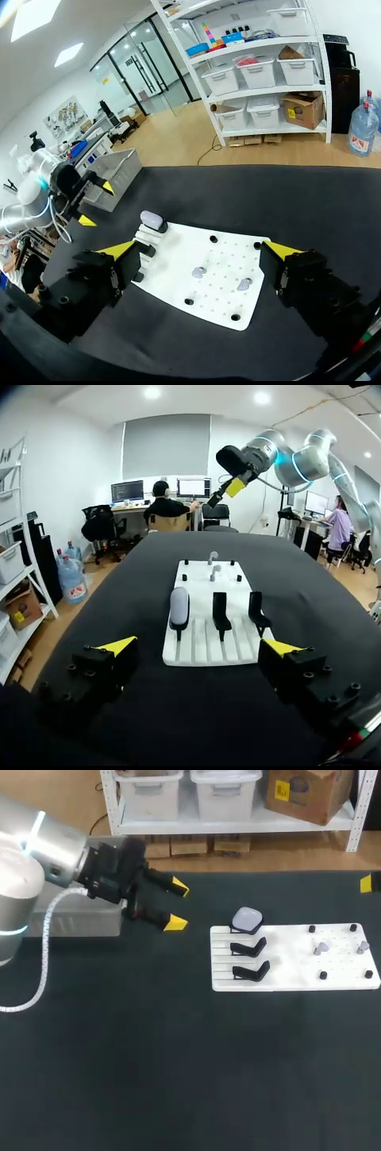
Now find how far the board at (215, 297) is from the point at (99, 99). Give it in inches. Answer in JSON.
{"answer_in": 202.4}

Depth-wise, the point at (99, 99) or the board at (215, 297): which comes first? Answer in JSON.
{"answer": "board at (215, 297)"}

Is the point at (192, 216) nearer the camera than the point at (211, 48), or is it the reverse? Answer in JSON.
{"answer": "point at (192, 216)"}

Find the real distance, not the image one, between the point at (210, 202) and the point at (192, 216). Give it in inches. Answer in JSON.
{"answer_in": 1.9}

Find the distance between the point at (220, 70) and the camera. Give it in inches. Answer in JSON.
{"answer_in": 44.3}

I'd like to know the distance between the point at (211, 48) and the point at (102, 192). Give it in inches. Answer in JSON.
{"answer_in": 55.0}

